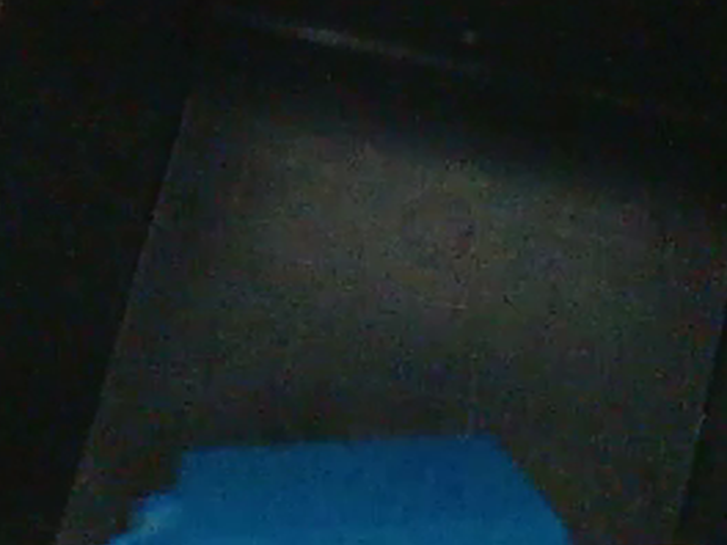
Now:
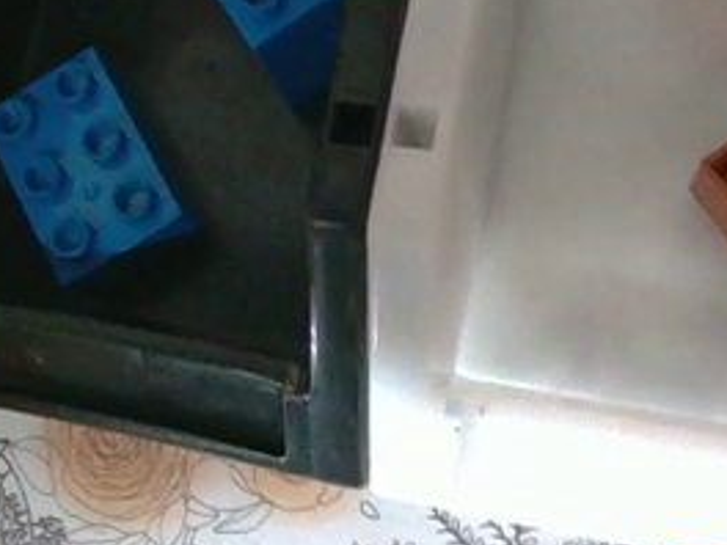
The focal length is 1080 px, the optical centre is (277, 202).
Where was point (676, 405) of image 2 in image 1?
out of view
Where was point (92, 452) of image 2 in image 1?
out of view
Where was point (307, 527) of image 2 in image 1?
out of view
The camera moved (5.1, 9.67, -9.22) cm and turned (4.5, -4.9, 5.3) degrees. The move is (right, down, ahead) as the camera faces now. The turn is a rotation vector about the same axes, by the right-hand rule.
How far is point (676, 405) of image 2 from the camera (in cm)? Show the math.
Match in image 1: out of view, so can't triangulate
Estimated depth ≈ 21.9 cm
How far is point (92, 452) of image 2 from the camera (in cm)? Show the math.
Match in image 1: out of view, so can't triangulate
Estimated depth ≈ 24.9 cm
